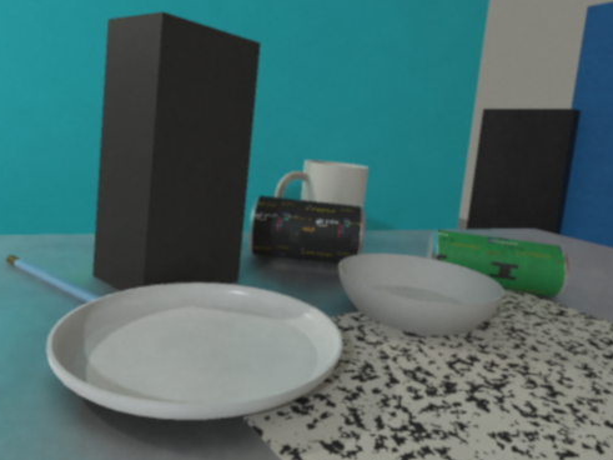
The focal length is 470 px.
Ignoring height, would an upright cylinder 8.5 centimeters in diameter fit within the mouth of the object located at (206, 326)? Yes
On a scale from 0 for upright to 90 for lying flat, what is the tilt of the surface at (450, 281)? ~31 degrees
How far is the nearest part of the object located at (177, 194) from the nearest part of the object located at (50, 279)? ~2.3 centimeters
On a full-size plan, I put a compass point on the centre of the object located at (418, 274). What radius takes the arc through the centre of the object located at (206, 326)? ~18.7 centimeters
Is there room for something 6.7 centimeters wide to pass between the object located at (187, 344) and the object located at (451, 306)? No
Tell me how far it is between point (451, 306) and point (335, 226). ~18.6 centimeters
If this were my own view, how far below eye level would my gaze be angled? ~11 degrees
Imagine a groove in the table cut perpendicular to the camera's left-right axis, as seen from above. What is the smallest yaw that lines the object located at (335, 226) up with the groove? ~89 degrees
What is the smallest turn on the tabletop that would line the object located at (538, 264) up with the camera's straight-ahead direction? ~81 degrees
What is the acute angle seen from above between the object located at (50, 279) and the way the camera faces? ~55 degrees
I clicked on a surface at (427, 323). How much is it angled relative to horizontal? ~56 degrees
